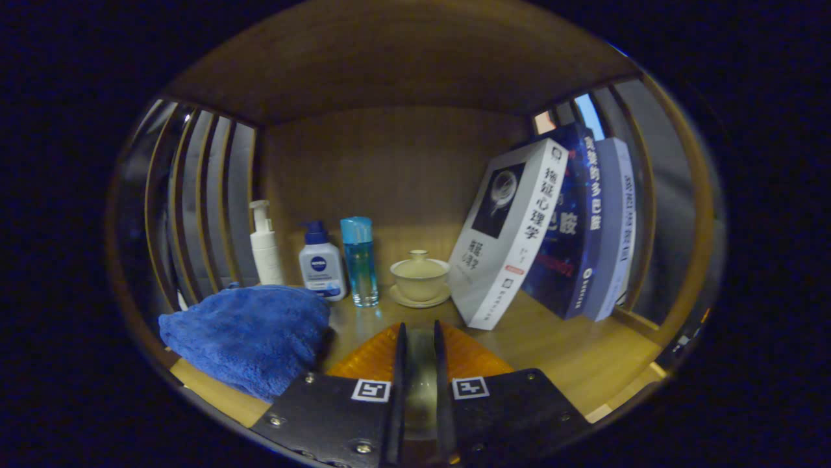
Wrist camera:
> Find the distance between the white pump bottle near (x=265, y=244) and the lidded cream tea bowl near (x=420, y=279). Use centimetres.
23.6cm
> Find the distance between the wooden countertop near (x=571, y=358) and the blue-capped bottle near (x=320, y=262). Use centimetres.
33.2cm
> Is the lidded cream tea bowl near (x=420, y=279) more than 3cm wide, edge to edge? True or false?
true
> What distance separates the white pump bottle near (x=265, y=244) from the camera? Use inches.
10.1in
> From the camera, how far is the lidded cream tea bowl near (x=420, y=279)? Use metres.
0.246m
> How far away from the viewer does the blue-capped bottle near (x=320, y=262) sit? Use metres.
0.274m
